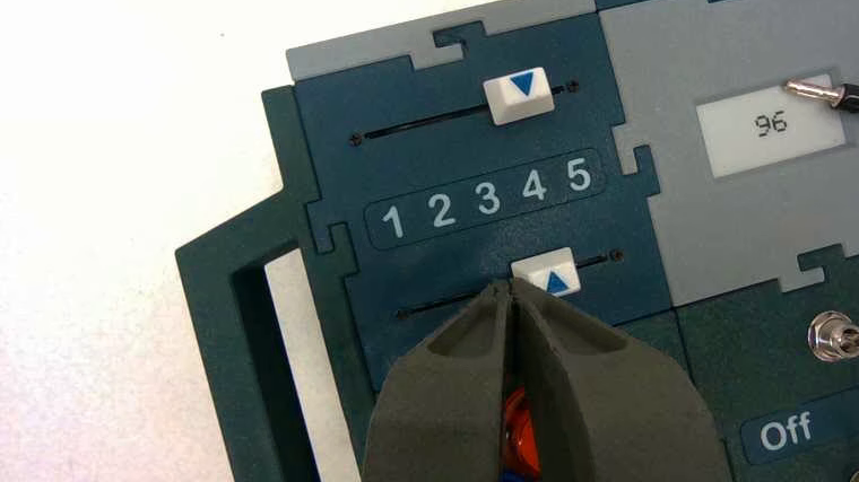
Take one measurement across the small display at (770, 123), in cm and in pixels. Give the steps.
True span ≈ 2.5 cm
Edges: (762, 89), (780, 160)
Span in pixels = √((780 - 762)² + (160 - 89)²) = 73 px
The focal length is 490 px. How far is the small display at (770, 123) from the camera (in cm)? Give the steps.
Distance = focal length · true span / span in pixels = 490 · 2.5 / 73 = 16.8 cm
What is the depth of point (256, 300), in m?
0.16
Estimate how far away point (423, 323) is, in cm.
15.2
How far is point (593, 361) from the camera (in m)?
0.08
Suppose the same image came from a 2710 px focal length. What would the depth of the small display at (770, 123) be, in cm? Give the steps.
Distance = focal length · true span / span in pixels = 2710 · 2.5 / 73 = 92.8 cm
